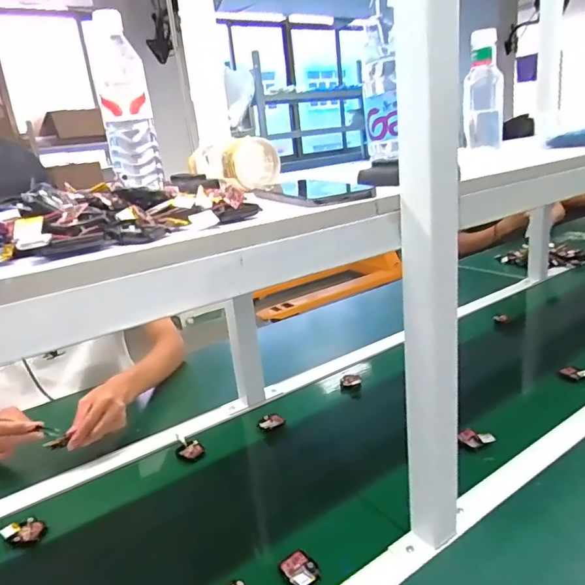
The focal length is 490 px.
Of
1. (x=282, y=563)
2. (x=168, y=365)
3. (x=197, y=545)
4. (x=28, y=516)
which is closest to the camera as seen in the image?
(x=282, y=563)

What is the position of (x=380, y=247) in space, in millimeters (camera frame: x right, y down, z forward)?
(88, -46, 493)

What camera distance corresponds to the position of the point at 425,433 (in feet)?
1.786

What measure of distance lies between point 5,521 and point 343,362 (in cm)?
56.3

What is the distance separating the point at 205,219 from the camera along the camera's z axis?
0.401 meters

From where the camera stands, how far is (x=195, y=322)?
2.812 metres

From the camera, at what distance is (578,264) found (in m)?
1.356

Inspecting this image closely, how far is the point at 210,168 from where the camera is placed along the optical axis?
0.654 metres

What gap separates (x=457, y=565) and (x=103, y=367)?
0.815 m

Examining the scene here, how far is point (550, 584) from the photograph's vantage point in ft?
1.661

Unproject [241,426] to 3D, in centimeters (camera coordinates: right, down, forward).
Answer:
(-9.8, 25.5, 93.5)

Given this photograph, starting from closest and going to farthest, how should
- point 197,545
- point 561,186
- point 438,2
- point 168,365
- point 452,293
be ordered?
point 438,2, point 452,293, point 197,545, point 168,365, point 561,186

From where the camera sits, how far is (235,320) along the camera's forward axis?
861mm

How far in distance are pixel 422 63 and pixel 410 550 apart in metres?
0.517

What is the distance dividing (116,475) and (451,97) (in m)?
0.699

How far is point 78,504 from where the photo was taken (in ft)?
2.387

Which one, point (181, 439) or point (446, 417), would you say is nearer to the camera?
point (446, 417)

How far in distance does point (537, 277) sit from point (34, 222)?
4.102 ft

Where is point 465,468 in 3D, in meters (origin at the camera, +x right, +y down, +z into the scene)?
(0.260, 0.265, 0.739)

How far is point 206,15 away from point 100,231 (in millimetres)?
529

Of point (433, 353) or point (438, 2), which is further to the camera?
point (433, 353)

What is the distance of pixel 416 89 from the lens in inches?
17.00

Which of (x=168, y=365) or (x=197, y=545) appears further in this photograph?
(x=168, y=365)
